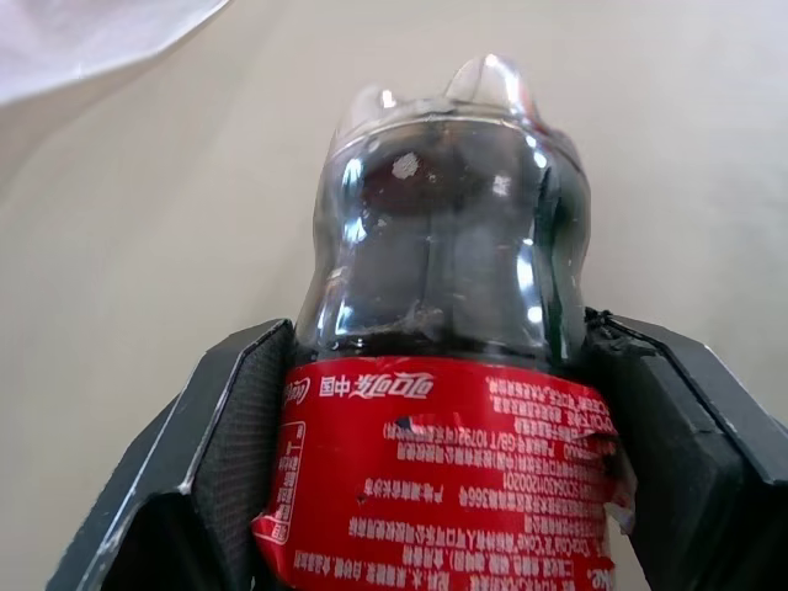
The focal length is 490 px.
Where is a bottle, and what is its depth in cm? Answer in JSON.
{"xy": [441, 415], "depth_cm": 6.7}
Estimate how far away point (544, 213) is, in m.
0.087
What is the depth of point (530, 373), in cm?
7.1
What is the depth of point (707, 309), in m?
0.101
